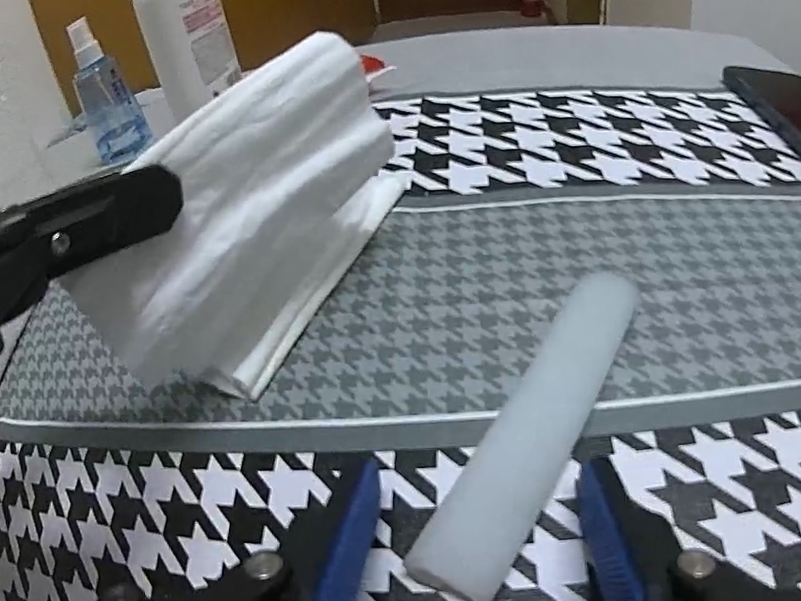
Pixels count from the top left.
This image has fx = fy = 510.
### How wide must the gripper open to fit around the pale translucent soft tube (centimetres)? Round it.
about 2 cm

